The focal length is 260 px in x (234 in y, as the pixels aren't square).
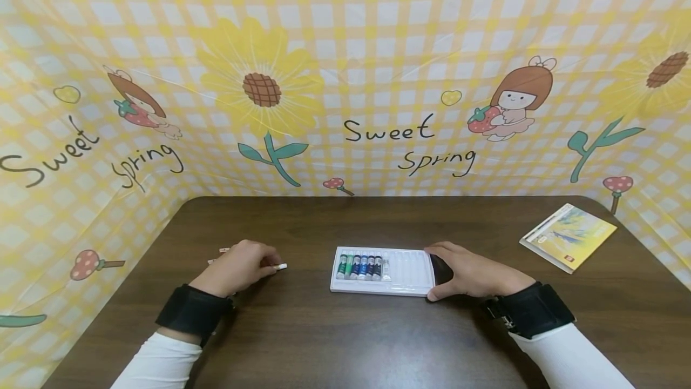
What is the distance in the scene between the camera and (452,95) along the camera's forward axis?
41.2 cm

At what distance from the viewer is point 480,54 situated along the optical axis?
0.37 metres

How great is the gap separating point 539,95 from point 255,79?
0.45 metres

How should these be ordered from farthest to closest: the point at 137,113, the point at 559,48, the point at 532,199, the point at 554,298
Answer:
the point at 532,199, the point at 137,113, the point at 559,48, the point at 554,298

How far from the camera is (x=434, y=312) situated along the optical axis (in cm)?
42.7

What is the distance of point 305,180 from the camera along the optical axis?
0.59 meters

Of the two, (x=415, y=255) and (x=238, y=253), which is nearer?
(x=238, y=253)

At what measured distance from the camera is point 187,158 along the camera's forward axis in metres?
0.57

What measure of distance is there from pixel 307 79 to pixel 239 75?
0.320ft

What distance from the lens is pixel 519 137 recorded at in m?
0.49

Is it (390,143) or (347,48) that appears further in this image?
(390,143)

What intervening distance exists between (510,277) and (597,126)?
1.236 feet

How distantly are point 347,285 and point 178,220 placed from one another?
444mm

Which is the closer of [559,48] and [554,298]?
[554,298]

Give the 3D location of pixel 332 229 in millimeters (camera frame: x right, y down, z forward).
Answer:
(-52, 84, 573)

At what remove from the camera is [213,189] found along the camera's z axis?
2.136 ft

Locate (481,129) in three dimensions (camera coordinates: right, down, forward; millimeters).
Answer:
(229, -133, 479)

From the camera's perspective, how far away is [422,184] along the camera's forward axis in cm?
61.7

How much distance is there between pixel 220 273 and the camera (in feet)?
1.25

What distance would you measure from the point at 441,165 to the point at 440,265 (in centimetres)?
22.7

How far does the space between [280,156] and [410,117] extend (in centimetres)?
25.6

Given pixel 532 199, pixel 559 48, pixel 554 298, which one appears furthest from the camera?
pixel 532 199

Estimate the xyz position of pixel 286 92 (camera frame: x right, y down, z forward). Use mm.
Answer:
(-105, -173, 401)
